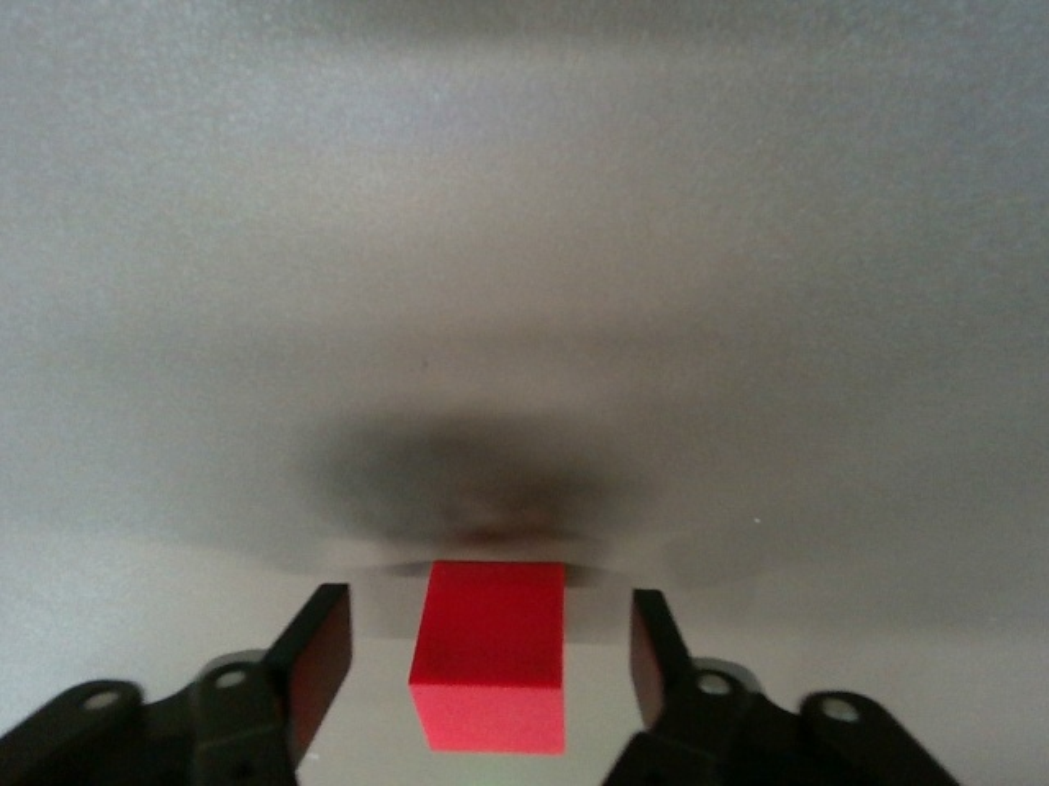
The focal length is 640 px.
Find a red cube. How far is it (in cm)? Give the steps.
Position in the image: (494, 657)
Opposite edges: (486, 562), (486, 752)
Apparent size = 752 - 562 = 190 px
Real size ~ 4.2 cm
Depth = focal length * real size / apparent size = 640 * 4.2 / 190 = 14.1 cm
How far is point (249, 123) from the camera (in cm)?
9.6
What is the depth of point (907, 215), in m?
0.098
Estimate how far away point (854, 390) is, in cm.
11.9
